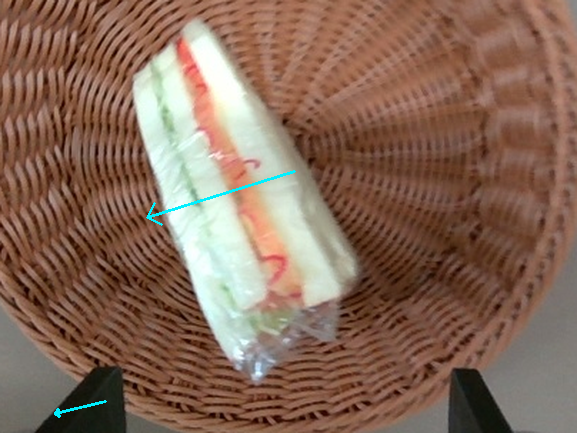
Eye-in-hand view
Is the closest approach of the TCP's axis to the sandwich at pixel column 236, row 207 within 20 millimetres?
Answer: no
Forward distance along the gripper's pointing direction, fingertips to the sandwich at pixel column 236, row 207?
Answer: roughly 52 millimetres
